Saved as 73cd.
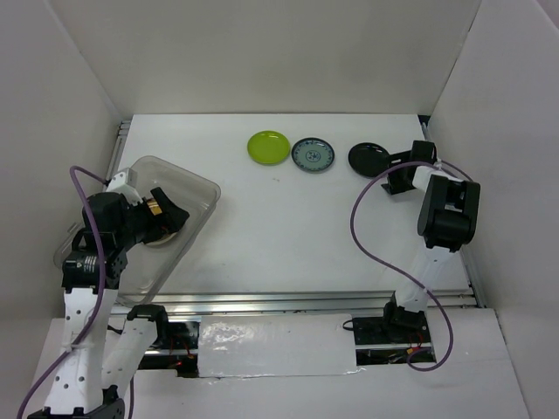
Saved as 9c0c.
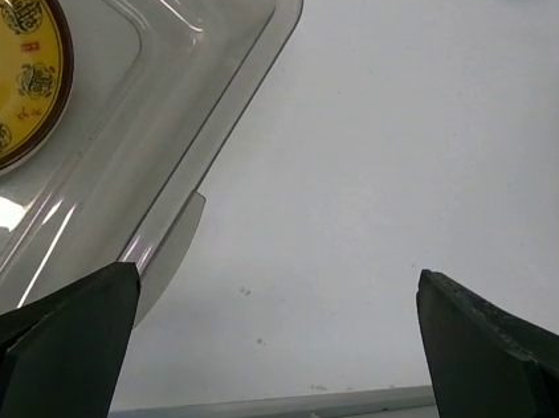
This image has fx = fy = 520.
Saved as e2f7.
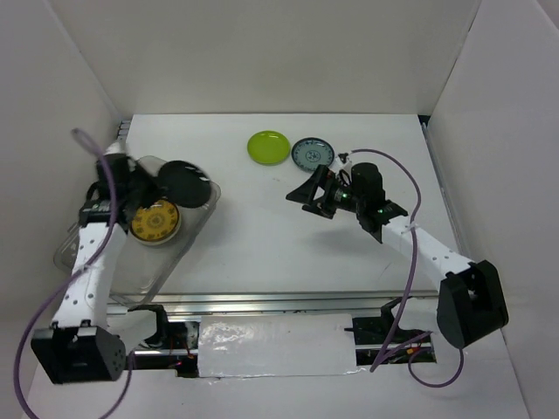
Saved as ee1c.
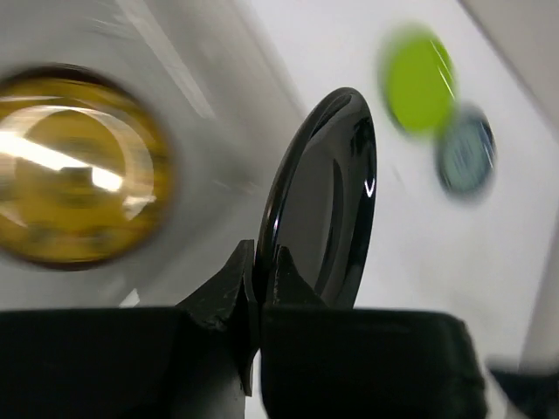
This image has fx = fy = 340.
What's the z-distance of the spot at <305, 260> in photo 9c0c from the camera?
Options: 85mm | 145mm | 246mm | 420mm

420mm

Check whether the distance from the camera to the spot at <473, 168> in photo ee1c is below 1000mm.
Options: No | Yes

Yes

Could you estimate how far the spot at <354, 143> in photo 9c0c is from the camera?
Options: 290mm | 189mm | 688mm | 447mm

447mm

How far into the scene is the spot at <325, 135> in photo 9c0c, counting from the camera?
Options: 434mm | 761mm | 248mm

434mm

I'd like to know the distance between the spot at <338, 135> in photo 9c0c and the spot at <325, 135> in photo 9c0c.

13mm

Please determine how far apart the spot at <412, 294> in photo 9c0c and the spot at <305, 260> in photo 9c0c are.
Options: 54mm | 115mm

115mm

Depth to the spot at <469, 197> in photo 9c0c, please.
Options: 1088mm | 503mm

503mm

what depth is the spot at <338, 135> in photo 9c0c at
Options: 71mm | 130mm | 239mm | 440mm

440mm

